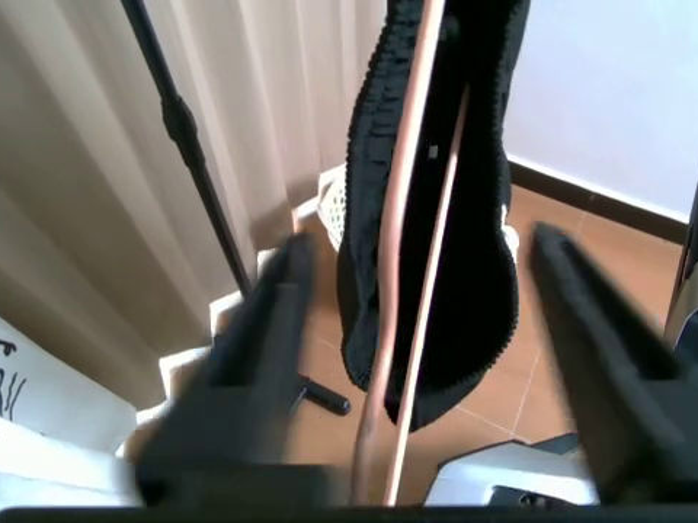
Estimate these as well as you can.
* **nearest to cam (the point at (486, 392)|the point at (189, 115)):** point at (189, 115)
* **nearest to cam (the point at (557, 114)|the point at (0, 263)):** point at (0, 263)
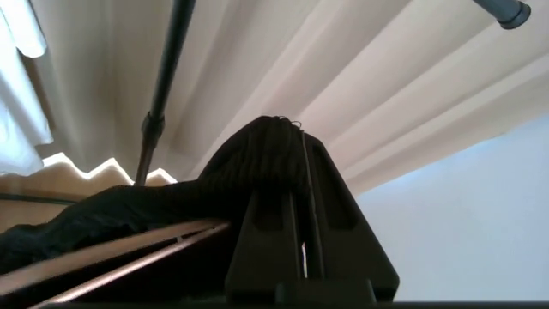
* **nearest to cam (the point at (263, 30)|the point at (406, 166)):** point at (263, 30)
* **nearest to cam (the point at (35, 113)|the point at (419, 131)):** point at (35, 113)
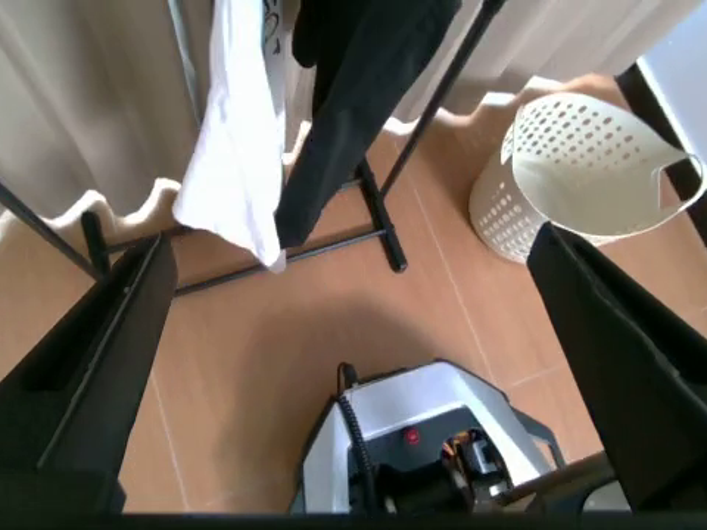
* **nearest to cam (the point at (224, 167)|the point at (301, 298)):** point at (224, 167)
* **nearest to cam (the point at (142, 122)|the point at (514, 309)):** point at (142, 122)
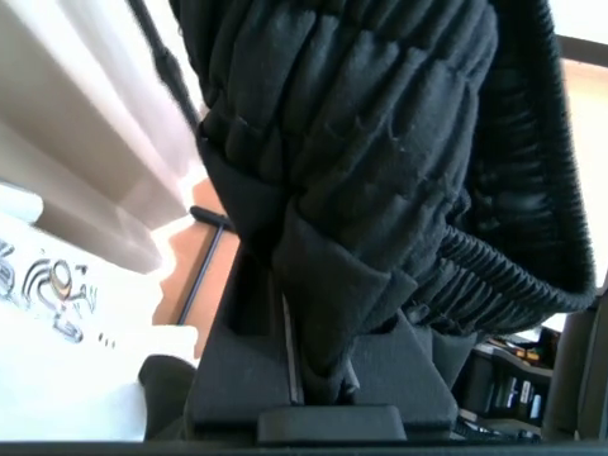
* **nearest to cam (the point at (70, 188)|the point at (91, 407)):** point at (91, 407)
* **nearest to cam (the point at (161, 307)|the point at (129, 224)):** point at (129, 224)
